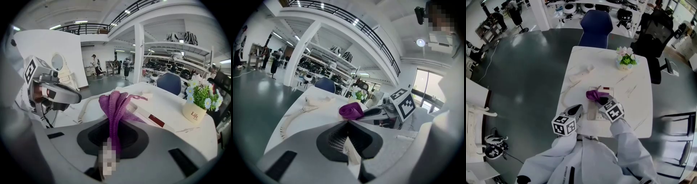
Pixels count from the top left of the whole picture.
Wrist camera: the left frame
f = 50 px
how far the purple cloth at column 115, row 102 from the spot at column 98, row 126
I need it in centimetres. Estimated: 4.8 centimetres.
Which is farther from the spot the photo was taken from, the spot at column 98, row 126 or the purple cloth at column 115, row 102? The purple cloth at column 115, row 102, I'd say.
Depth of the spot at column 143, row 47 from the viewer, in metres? Looks like 1.398 metres.
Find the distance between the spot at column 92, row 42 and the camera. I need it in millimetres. I'd say 2774 millimetres.
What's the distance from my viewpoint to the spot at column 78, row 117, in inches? It's 6.5 inches away.
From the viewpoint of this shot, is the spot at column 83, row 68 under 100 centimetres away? No.
